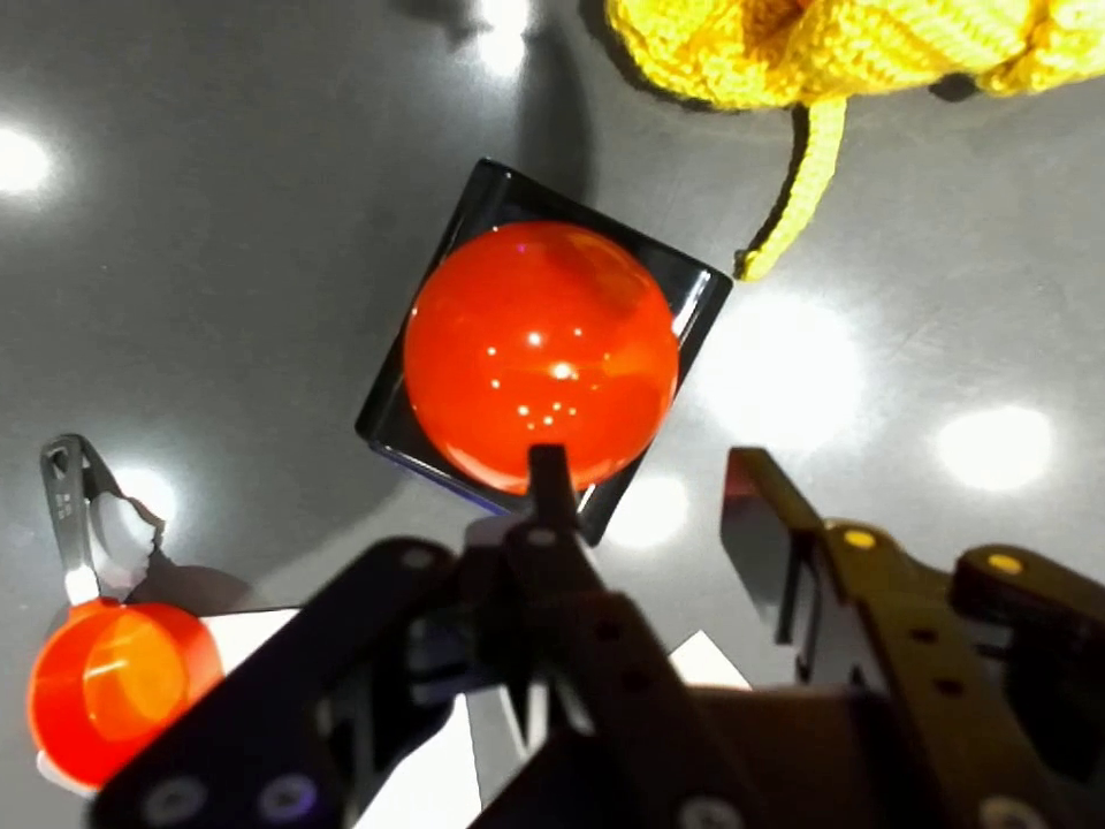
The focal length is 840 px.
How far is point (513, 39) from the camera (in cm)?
34.8
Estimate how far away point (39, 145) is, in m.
0.37
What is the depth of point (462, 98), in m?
0.35
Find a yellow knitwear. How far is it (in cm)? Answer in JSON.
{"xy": [734, 53], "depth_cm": 31.2}
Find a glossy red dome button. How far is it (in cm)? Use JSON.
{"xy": [540, 341], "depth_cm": 25.3}
